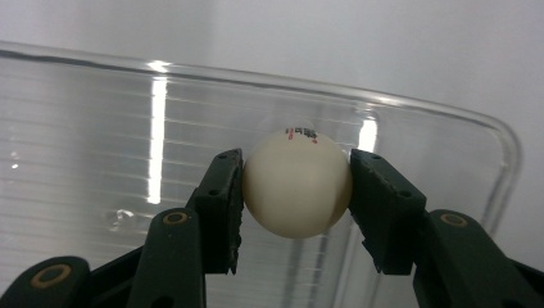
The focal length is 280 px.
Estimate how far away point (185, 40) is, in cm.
13.2
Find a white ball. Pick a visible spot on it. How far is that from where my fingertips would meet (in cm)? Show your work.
Where the fingertips would meet: at (295, 172), depth ≈ 11.4 cm
White ball: at (297, 185), depth ≈ 7.4 cm
Ahead = object depth − fingertip depth = 7.4 − 11.4 = -4.0 cm
Right of the fingertips ≈ -0.3 cm
Down from the fingertips ≈ 0.1 cm
Distance = √(ahead² + right² + down²) = √((-4.0)² + (-0.3)² + 0.1²) = 4.0 cm
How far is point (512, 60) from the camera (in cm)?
13.5
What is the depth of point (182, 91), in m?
0.14
